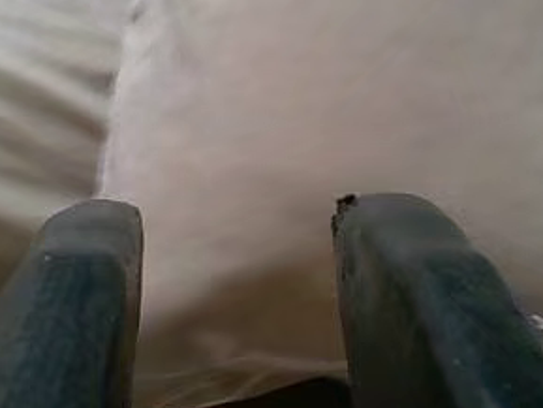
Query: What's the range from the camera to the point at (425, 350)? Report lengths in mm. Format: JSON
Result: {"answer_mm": 68}
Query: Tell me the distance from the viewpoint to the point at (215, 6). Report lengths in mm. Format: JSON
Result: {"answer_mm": 205}
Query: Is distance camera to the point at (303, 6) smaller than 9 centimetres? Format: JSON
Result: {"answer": false}
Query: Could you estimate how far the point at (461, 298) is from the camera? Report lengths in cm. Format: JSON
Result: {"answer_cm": 6.9}
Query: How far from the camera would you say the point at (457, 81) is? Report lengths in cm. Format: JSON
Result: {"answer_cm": 19.4}
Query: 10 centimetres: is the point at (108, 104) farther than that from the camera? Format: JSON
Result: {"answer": true}
